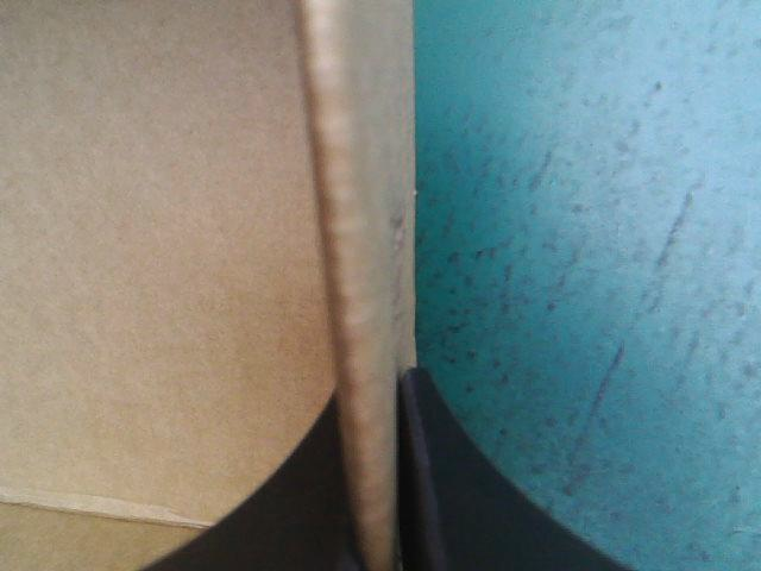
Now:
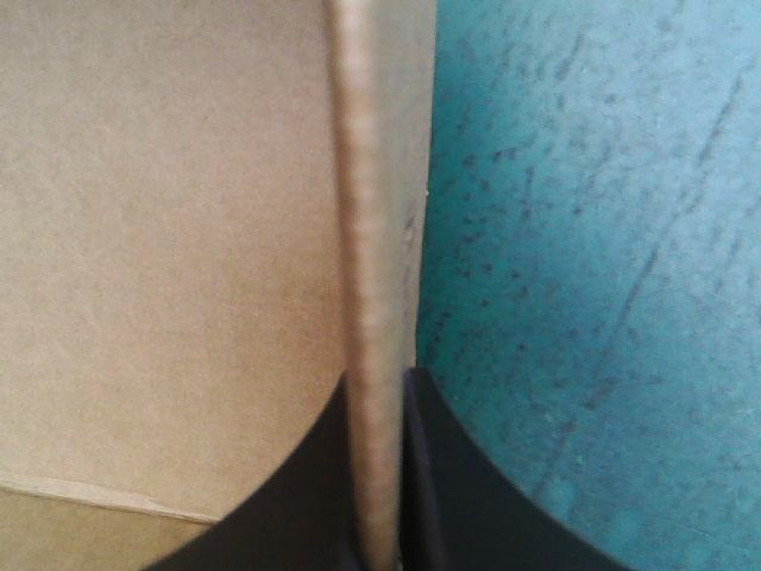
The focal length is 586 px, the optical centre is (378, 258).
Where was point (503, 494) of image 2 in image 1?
on the gripper
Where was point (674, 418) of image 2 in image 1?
[644, 506]
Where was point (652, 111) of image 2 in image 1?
[613, 221]
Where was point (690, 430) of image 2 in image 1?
[659, 518]
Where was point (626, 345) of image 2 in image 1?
[597, 434]
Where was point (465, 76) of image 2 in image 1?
[450, 186]
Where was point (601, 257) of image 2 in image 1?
[572, 351]
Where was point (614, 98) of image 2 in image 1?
[580, 209]
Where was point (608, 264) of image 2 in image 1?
[579, 358]
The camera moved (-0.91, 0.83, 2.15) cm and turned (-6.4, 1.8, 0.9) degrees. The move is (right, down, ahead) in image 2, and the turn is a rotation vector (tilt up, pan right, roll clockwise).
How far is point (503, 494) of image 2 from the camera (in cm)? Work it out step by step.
Same point in image 1: it moves with the camera, so can't triangulate
Depth by eye: about 7.6 cm
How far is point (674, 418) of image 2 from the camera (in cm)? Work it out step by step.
Same point in image 1: (644, 506)
Lens distortion: small
Without the rotation = (644, 506) rotated by (6.4, -1.8, -0.9) degrees = (615, 426)
Parallax in x = 615 - 674 = -59 px
Pixels from centre = 615 - 378 = 237 px
Depth = (focal length * move right - pixels from centre * move ahead) / parallax = (586 * (-0.91) - 237 * 2.15) / (-59) = (-533.26 - 509.55) / (-59) = -1042.81 / (-59) = 17.7 cm
